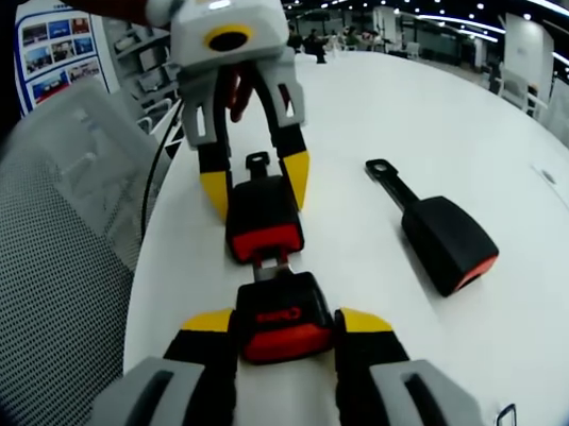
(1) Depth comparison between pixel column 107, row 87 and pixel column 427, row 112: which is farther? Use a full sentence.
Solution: As for pixel column 107, row 87 and pixel column 427, row 112, the farther away is pixel column 107, row 87.
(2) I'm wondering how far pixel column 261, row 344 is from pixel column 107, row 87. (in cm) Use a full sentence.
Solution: Measured point to point, pixel column 107, row 87 and pixel column 261, row 344 are 233.0 centimeters apart.
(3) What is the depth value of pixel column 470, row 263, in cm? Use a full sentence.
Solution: Looking through the camera, pixel column 470, row 263 is about 9.8 centimeters away.
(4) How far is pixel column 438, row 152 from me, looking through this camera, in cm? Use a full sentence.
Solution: The depth at pixel column 438, row 152 is 23.7 centimeters.
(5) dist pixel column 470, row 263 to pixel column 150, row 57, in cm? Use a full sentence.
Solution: As the crow flies, pixel column 470, row 263 to pixel column 150, row 57 is 311.3 centimeters.
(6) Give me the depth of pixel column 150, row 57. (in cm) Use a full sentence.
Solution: Along the camera's viewing axis, pixel column 150, row 57 is 186.8 centimeters out.
